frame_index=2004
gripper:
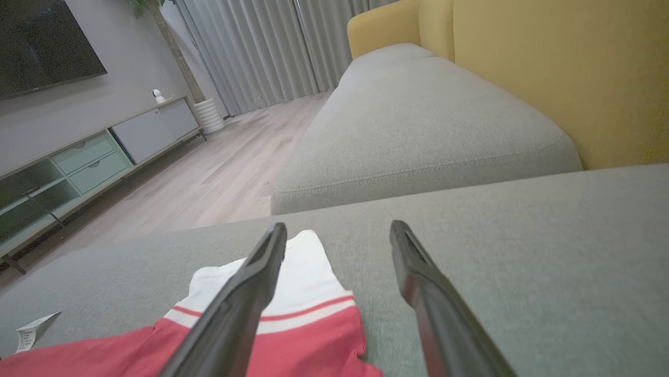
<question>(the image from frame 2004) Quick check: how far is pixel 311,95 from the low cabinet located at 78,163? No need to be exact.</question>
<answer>255 cm</answer>
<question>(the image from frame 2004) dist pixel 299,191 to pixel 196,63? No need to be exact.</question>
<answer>374 cm</answer>
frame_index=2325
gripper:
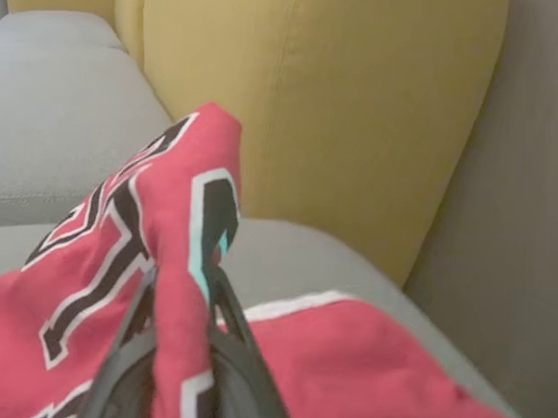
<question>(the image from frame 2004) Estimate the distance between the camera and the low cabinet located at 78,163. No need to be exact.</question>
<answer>165 cm</answer>
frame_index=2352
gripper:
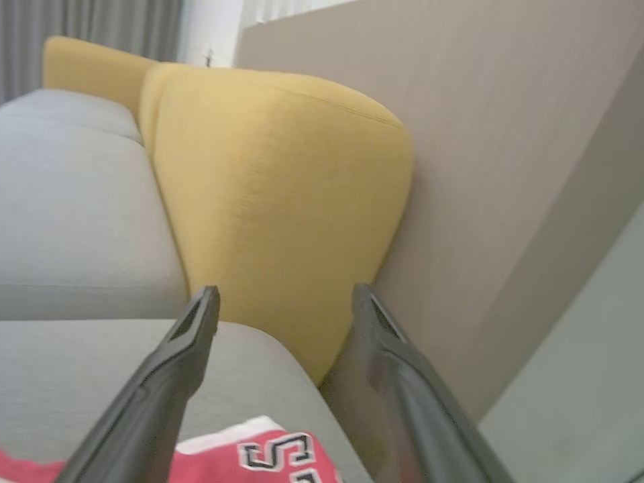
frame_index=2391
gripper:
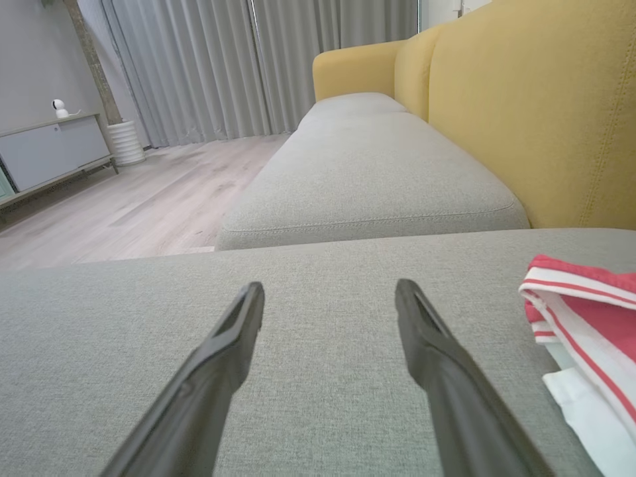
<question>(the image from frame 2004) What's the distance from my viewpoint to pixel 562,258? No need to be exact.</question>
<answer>18 cm</answer>
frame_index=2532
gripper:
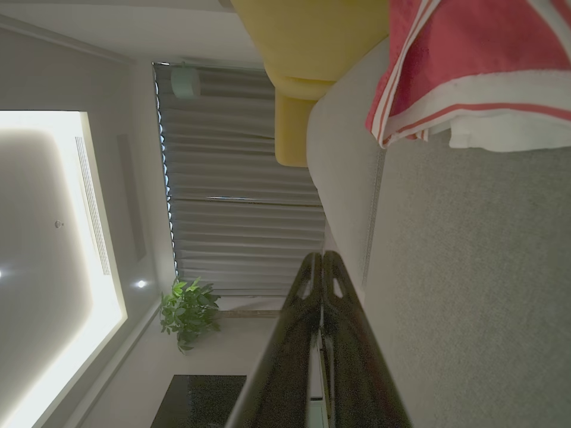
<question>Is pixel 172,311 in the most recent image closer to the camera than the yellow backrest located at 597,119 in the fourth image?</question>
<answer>No</answer>
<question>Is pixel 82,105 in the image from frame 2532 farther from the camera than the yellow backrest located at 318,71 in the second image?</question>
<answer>Yes</answer>
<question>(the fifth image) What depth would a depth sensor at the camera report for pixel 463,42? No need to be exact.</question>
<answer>14 cm</answer>
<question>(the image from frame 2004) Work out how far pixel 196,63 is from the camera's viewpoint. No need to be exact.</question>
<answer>326 cm</answer>
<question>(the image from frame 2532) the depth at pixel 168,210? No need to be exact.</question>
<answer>393 cm</answer>
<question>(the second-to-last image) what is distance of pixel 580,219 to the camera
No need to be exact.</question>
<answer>47 cm</answer>
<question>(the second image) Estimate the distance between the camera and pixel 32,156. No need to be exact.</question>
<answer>53 cm</answer>
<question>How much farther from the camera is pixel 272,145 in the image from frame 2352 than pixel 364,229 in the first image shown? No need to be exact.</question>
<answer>16 cm</answer>
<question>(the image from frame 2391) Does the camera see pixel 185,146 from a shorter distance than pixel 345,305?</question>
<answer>No</answer>
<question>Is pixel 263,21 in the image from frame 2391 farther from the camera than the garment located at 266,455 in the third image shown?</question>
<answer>Yes</answer>
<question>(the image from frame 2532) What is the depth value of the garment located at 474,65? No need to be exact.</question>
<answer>13 cm</answer>
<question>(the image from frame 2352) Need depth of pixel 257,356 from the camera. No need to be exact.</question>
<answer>38 cm</answer>
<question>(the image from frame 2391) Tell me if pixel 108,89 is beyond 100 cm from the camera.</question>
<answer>Yes</answer>
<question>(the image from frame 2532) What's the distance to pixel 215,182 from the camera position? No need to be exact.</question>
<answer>382 cm</answer>
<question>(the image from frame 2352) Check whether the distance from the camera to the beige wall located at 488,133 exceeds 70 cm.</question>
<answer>No</answer>
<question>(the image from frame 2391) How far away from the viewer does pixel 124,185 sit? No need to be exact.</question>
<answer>245 cm</answer>
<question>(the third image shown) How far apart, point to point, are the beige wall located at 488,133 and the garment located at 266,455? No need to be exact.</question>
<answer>49 cm</answer>
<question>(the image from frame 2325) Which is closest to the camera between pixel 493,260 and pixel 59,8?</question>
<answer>Pixel 493,260</answer>
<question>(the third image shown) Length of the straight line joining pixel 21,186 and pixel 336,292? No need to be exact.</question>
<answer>61 cm</answer>
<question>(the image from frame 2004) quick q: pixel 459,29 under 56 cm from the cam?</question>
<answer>No</answer>
